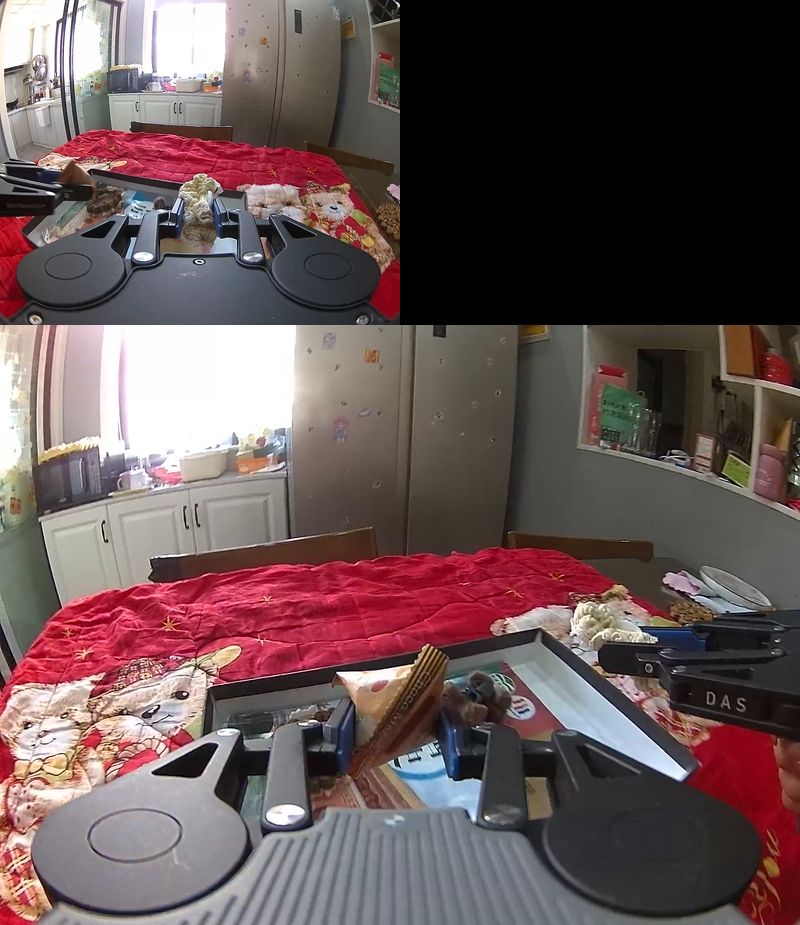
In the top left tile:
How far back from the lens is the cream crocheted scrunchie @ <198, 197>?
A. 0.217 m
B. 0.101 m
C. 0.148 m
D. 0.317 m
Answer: C.
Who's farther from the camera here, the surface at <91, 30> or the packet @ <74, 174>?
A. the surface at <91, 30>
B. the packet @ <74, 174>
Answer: A.
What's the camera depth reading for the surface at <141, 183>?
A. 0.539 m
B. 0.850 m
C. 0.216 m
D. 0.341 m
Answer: D.
